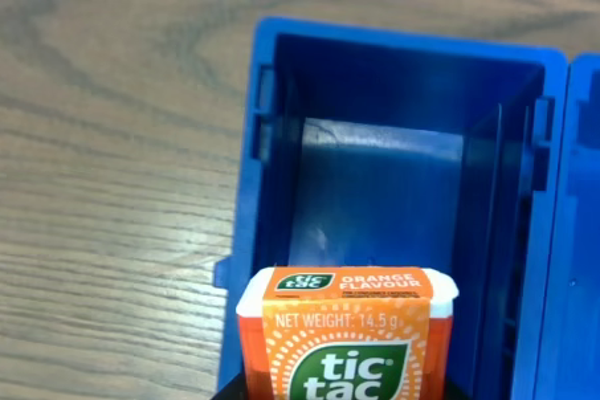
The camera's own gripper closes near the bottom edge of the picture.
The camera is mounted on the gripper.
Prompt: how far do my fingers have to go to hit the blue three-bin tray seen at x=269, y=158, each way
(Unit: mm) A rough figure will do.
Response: To get to the blue three-bin tray seen at x=269, y=158: 27 mm left, 36 mm up and 67 mm forward.

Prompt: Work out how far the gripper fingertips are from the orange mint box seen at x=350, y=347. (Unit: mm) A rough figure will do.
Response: My estimate: 33 mm.

